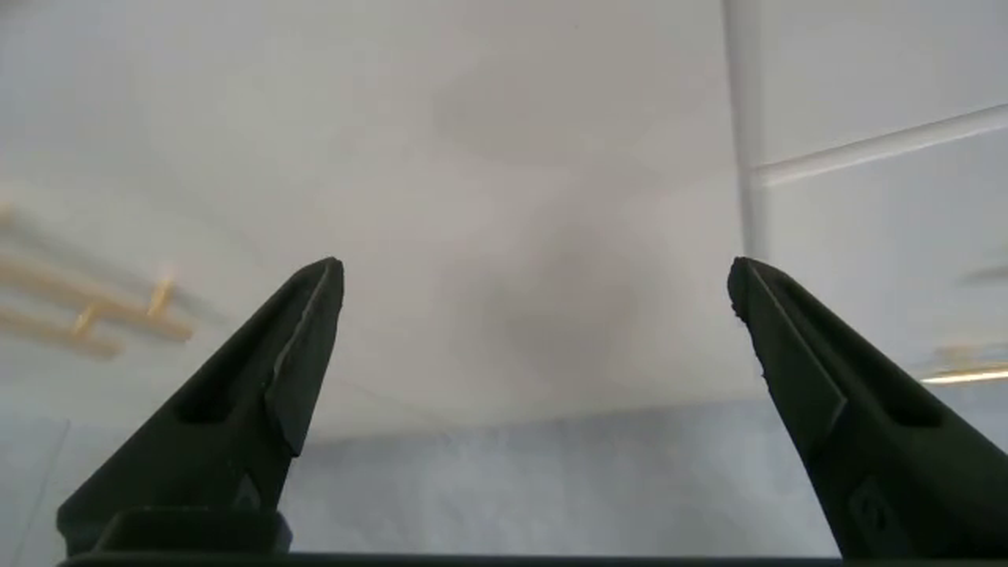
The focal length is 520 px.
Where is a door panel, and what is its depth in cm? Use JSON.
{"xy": [520, 188], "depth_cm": 25.2}
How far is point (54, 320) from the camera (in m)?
0.36
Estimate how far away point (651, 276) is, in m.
0.33
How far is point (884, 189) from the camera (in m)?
0.26
